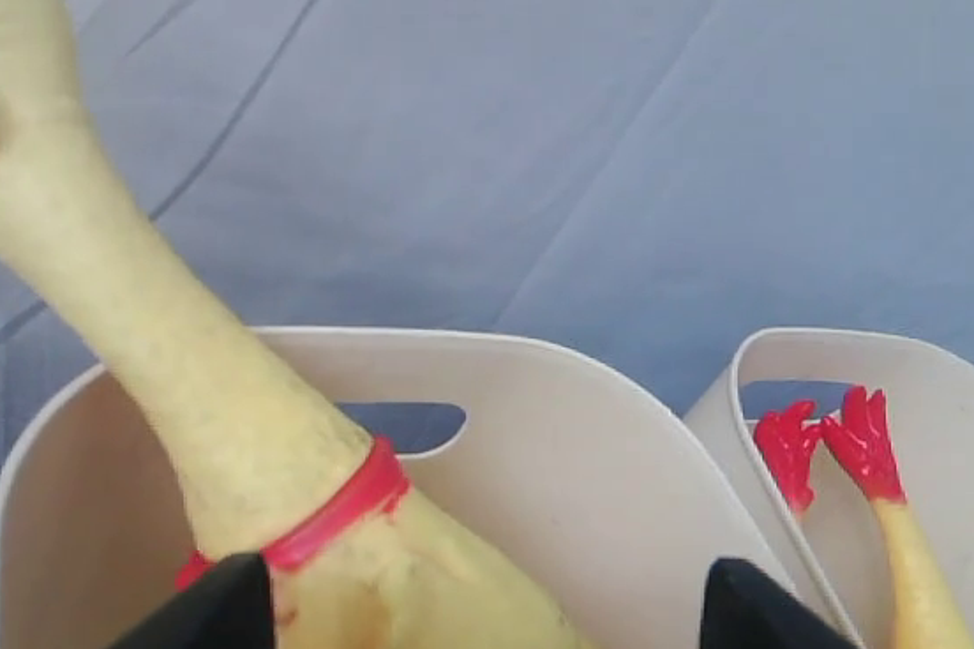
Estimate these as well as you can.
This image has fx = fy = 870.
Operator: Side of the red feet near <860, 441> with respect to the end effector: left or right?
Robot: Right.
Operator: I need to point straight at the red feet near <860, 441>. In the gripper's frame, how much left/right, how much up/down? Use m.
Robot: To center the red feet near <860, 441> on the tool axis, the gripper moves 0.142 metres to the right and 0.066 metres down.
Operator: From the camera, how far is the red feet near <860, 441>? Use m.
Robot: The red feet near <860, 441> sits about 0.333 metres away.
